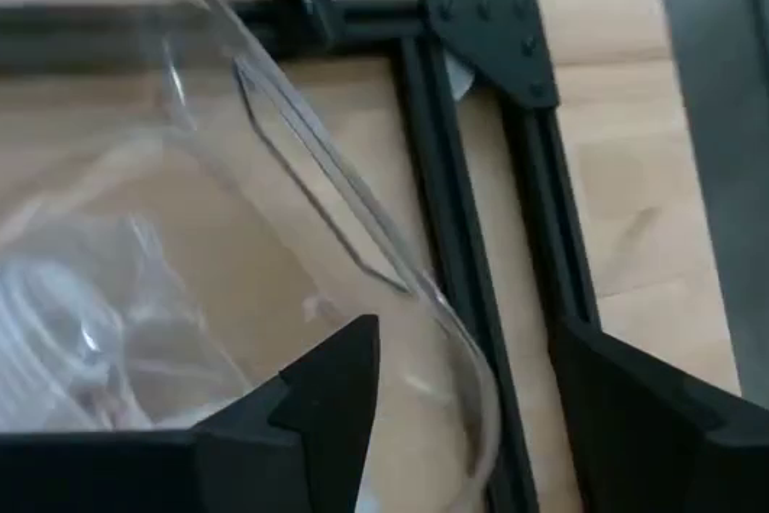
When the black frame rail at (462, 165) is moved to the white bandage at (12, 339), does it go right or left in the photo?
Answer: left
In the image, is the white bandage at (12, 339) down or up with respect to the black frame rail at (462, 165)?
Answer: down
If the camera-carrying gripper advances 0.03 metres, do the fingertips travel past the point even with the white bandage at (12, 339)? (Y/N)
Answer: N
